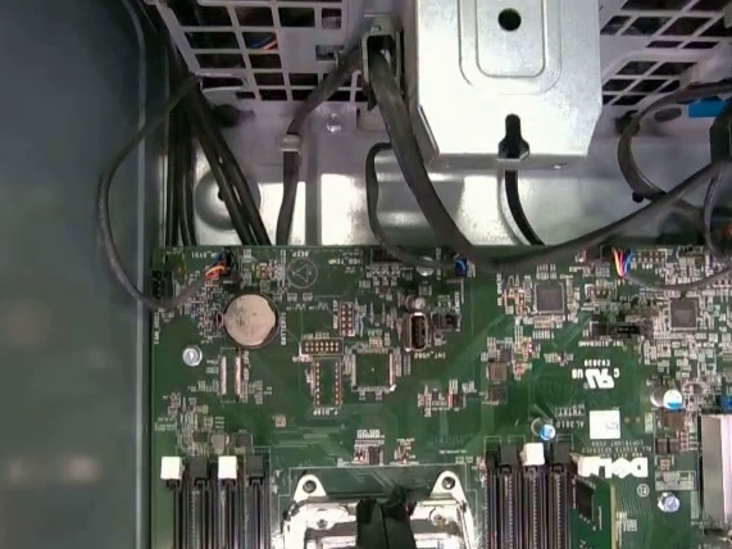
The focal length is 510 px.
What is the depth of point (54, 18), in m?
0.138
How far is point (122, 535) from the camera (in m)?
0.181
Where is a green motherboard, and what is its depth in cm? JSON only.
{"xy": [557, 388], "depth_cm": 21.0}
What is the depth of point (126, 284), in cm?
17.1
